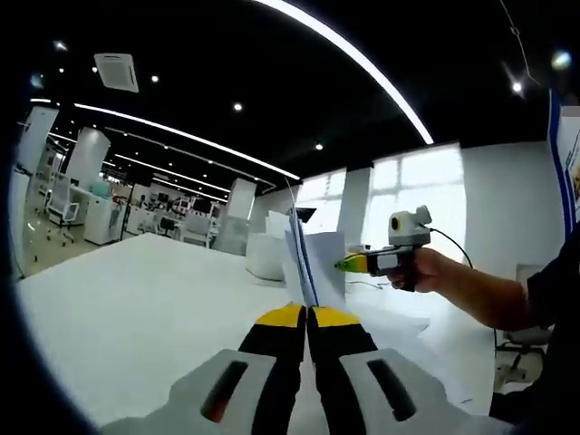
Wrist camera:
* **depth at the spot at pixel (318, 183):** 4.73 metres
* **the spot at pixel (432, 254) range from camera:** 0.28 metres
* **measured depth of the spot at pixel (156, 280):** 0.27 metres
